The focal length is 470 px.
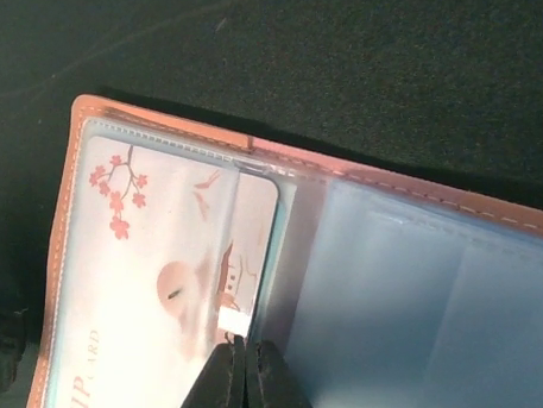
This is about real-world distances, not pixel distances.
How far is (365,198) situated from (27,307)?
11.8 cm

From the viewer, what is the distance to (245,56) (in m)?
0.104

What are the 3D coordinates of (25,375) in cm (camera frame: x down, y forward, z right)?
(5.7, 14.7, -8.1)

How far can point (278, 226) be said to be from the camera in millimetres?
96

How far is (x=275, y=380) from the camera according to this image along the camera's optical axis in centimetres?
7.4

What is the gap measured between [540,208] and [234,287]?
58 millimetres

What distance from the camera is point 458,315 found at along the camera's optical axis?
3.11 inches

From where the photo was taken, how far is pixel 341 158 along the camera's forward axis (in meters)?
0.094

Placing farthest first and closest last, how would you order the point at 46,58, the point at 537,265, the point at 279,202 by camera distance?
the point at 46,58
the point at 279,202
the point at 537,265

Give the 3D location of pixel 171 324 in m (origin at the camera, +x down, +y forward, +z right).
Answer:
(0.028, 0.108, -0.024)

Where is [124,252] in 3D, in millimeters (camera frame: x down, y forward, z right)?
(12, 115, -37)

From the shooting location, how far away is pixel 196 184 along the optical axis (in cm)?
10.4

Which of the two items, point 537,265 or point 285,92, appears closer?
point 537,265

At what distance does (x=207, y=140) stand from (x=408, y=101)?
0.044m

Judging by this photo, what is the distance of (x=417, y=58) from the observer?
87mm

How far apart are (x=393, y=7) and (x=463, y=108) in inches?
0.92

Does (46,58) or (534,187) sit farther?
(46,58)

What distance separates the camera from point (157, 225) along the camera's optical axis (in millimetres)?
109

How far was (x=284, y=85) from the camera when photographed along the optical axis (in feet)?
0.327

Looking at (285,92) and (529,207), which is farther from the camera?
(285,92)

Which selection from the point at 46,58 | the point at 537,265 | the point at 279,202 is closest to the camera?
the point at 537,265

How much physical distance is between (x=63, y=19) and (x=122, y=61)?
30mm

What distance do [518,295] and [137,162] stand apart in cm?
8.4
